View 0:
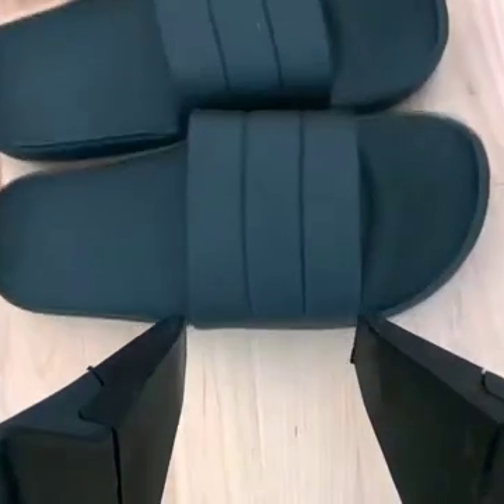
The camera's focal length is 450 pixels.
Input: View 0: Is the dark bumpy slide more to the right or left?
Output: left
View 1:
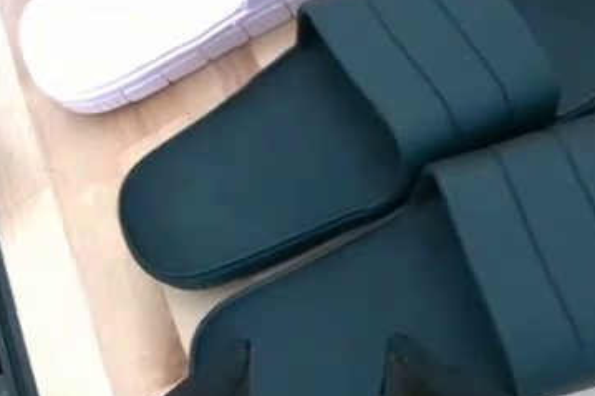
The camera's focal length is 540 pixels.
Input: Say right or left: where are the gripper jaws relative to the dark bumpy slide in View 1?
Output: left
